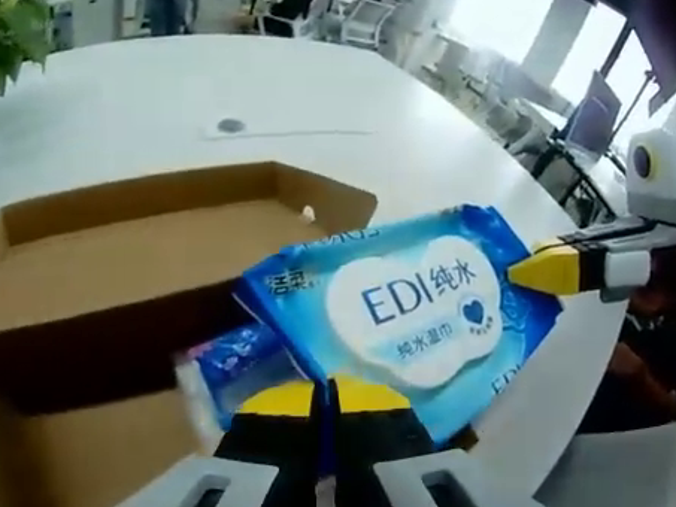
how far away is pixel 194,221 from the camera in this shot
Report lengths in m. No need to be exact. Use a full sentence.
Pixel 194,221 lies at roughly 0.26 m from the camera.

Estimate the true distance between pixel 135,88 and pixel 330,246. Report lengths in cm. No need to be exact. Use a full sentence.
Going straight from pixel 135,88 to pixel 330,246 covers 55 cm.

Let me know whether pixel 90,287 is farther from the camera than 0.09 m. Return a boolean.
True

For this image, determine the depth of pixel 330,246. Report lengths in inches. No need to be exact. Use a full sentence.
Pixel 330,246 has a depth from the camera of 6 in.

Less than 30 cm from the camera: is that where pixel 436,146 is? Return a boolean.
False

